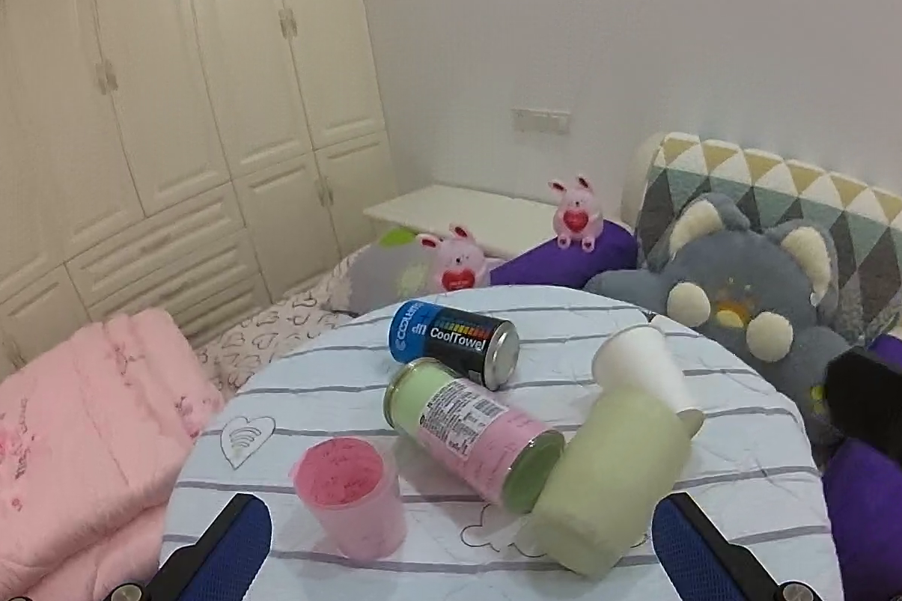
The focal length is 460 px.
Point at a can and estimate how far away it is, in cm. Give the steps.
Position in the image: (478, 346)
Edge pixels: (391, 322), (516, 361)
Span in pixels = sqrt((516 - 391)^2 + (361 - 322)^2) = 131 px
Actual span ≈ 12.2 cm
Distance = focal length * actual span / span in pixels = 460 * 12.2 / 131 = 42.8 cm
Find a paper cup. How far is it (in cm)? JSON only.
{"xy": [637, 356], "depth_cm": 33.3}
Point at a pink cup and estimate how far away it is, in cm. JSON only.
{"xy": [346, 481], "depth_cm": 31.8}
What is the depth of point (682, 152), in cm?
92.4
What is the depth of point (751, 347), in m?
0.72
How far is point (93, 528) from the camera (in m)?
0.55
